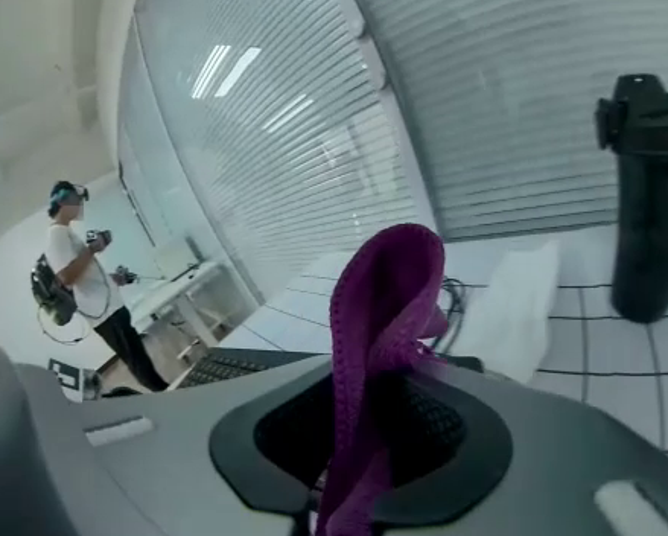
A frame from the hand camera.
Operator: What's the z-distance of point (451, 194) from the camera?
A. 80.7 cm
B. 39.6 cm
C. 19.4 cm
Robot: B
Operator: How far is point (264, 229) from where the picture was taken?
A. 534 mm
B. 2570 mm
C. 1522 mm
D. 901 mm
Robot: D
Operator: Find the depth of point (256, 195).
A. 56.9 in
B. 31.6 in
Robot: B
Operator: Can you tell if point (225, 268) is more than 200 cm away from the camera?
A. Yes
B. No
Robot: B
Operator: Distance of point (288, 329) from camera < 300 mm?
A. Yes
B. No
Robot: B
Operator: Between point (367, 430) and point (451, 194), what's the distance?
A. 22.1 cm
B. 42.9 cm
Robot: B
